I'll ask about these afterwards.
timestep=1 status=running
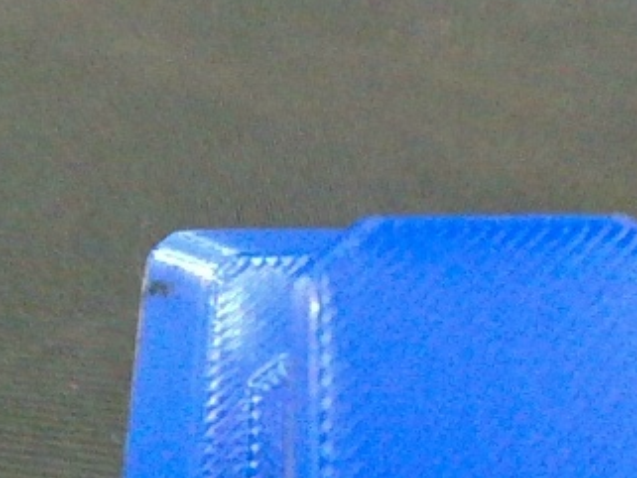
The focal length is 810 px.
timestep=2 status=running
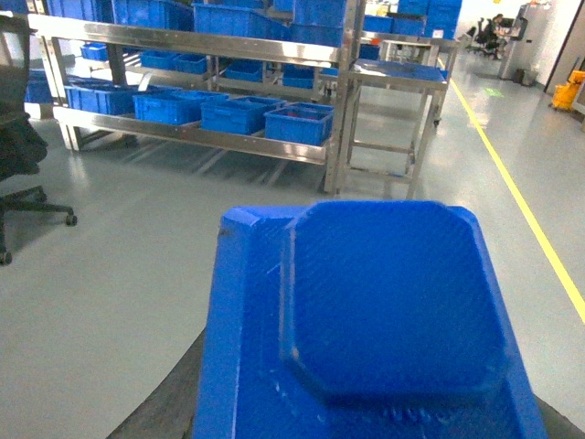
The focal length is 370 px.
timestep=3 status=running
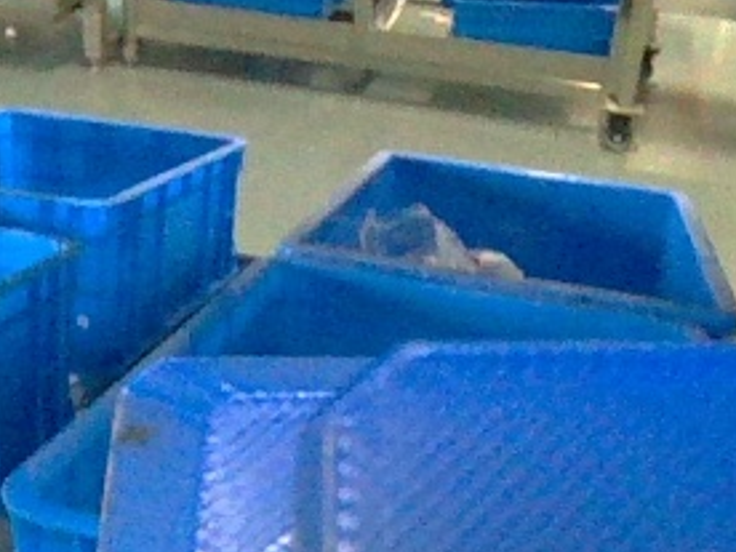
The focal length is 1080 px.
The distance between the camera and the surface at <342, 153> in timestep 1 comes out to two hundred ninety-two millimetres.
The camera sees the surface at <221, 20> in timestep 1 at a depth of three hundred fifty-two millimetres.
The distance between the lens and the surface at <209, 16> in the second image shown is two thousand nineteen millimetres.
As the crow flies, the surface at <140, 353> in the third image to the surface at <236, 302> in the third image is three hundred fifty-two millimetres.
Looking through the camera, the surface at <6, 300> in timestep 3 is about six hundred ninety-four millimetres away.
